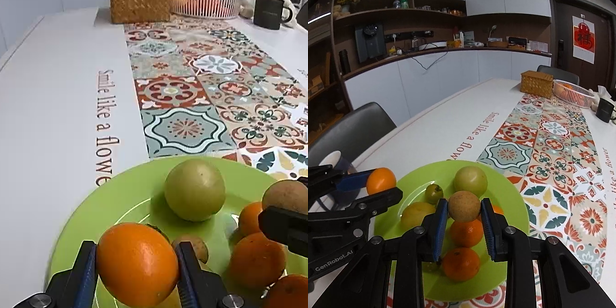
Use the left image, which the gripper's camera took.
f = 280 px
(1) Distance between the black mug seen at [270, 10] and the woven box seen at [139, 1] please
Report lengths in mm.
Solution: ~370 mm.
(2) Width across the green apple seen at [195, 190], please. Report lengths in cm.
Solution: ~4.8 cm.
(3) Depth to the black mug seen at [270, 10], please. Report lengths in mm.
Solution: ~615 mm.
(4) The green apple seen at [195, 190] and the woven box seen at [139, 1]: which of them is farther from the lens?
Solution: The woven box.
